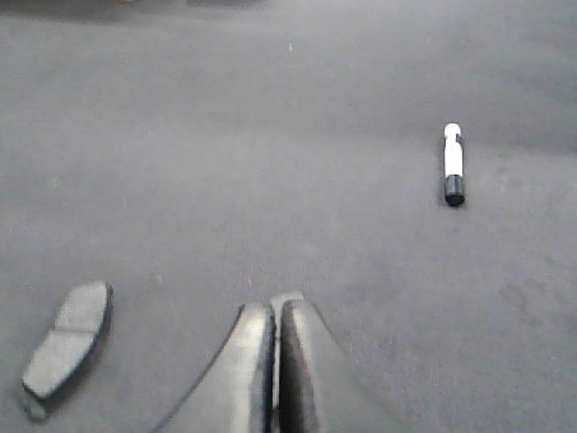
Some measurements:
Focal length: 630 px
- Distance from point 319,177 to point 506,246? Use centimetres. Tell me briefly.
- The distance separating point 506,246 and point 319,177 is roughly 18 cm.
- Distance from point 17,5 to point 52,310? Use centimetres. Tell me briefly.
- The distance separating point 52,310 and point 17,5 is roughly 74 cm.
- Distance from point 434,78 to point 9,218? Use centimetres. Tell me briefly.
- The distance separating point 9,218 and point 434,78 is roughly 54 cm.
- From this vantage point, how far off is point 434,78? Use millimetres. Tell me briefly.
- The distance from the camera to point 434,78 is 816 mm.
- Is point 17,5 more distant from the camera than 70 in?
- no
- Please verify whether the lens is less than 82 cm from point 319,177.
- yes
